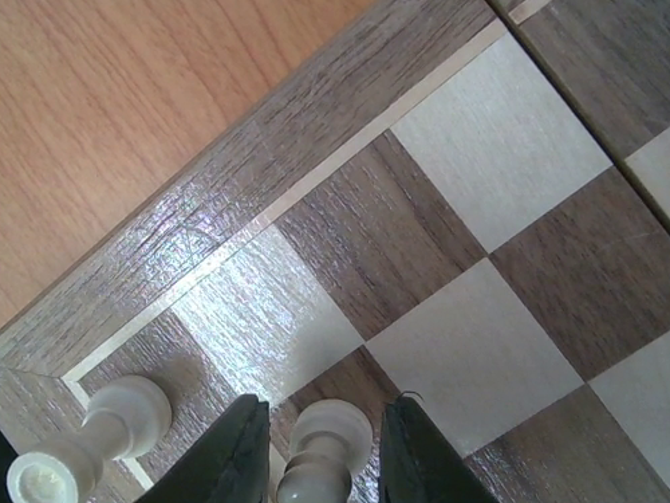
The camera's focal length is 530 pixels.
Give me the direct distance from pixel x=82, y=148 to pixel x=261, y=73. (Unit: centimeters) That's roughly 5.4 cm.
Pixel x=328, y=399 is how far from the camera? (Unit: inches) It's about 4.3 in away.
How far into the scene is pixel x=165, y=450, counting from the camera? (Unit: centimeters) Pixel x=165, y=450 sits about 11.8 cm away.
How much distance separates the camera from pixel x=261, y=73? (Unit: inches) Estimated at 5.1 in.
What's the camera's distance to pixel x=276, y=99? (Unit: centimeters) Close to 10.4 cm.
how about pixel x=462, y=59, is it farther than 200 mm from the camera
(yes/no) No.
